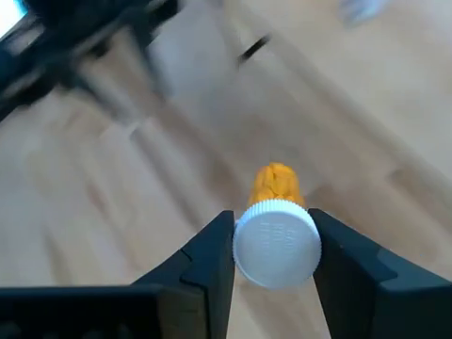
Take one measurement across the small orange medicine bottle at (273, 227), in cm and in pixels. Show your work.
Actual size ≈ 2.3 cm
Edges: (234, 241), (310, 215)
Apparent size = sqrt((310 - 234)^2 + (241 - 215)^2) = 80 px
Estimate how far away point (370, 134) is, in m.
0.368
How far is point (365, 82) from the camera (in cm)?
38.5
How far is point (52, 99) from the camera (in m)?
0.537
